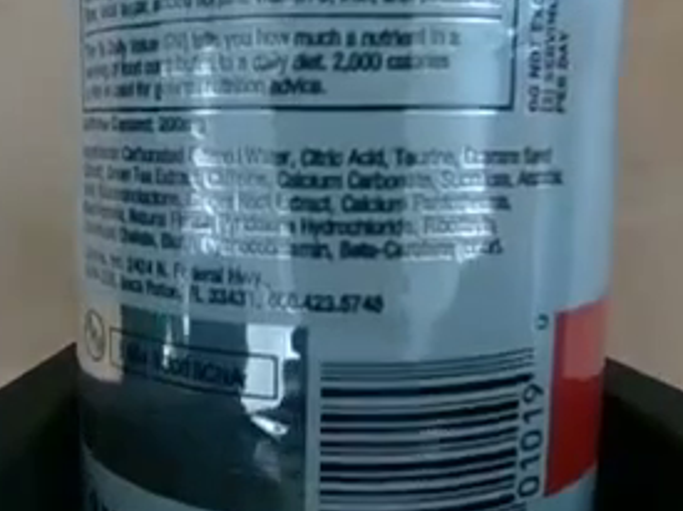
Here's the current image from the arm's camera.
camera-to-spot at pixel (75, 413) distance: 8 cm
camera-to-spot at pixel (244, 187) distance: 7 cm
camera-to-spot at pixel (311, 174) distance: 6 cm
